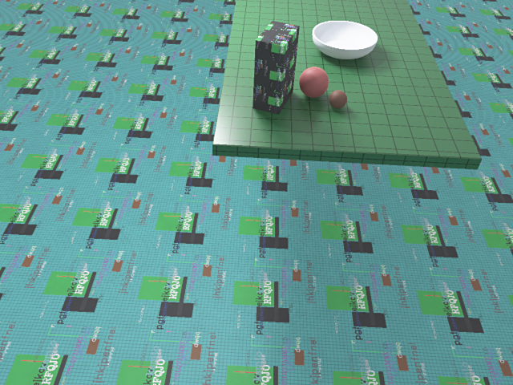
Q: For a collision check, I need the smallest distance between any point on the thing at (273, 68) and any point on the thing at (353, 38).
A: about 0.17 m
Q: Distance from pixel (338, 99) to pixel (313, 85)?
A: about 0.06 m
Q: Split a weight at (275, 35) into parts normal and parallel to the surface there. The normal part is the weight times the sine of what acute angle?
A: about 90 deg
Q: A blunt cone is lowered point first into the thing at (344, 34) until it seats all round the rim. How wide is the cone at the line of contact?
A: about 0.16 m
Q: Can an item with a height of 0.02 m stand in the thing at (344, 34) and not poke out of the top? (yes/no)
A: yes
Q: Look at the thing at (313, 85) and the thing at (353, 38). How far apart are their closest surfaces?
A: about 0.12 m
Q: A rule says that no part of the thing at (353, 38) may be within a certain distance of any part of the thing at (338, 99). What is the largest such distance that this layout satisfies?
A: about 0.17 m
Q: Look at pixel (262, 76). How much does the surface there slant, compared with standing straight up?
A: about 0 deg
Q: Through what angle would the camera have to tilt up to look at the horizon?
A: about 42 deg
